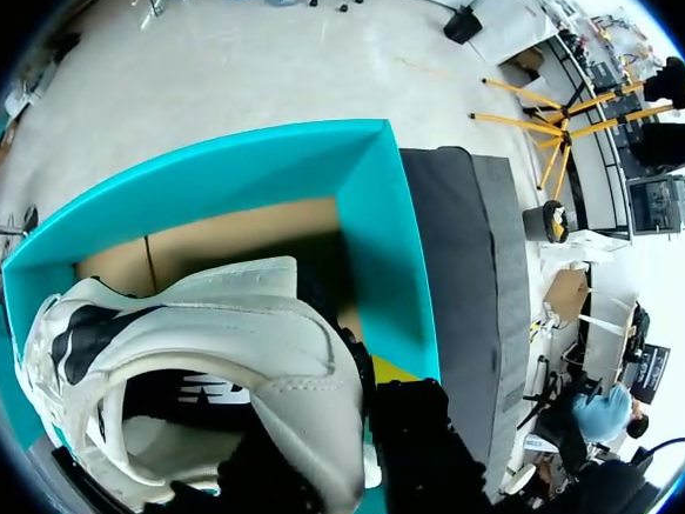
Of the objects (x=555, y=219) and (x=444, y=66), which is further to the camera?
(x=444, y=66)

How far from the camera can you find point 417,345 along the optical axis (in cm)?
13.8

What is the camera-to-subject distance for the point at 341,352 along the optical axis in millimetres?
83

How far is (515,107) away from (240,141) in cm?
227.0

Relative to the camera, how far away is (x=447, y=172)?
29.3cm

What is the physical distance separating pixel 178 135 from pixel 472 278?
50.43 inches

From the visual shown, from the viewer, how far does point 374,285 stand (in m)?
0.195

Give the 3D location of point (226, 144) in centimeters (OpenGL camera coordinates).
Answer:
(-5.7, 5.5, -10.2)

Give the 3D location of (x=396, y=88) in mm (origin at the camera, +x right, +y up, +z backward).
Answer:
(290, 948, -1132)

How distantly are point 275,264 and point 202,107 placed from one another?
126.0 centimetres

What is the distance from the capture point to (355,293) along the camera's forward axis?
254 millimetres

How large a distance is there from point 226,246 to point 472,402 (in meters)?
0.412

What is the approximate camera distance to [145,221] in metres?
0.160

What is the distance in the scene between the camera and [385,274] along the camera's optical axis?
0.551ft

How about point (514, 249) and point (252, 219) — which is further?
point (514, 249)

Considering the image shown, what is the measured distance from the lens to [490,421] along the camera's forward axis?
319 mm

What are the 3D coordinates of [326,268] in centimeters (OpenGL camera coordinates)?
(-1.7, -1.2, -24.9)

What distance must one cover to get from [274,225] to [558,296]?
6.545 feet

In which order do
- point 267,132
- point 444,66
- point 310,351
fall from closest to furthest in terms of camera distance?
point 310,351 → point 267,132 → point 444,66

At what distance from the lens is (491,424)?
1.051 ft

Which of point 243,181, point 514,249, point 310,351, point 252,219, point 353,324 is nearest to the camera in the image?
point 310,351

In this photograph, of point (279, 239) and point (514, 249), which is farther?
point (514, 249)

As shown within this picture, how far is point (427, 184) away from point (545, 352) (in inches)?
84.69
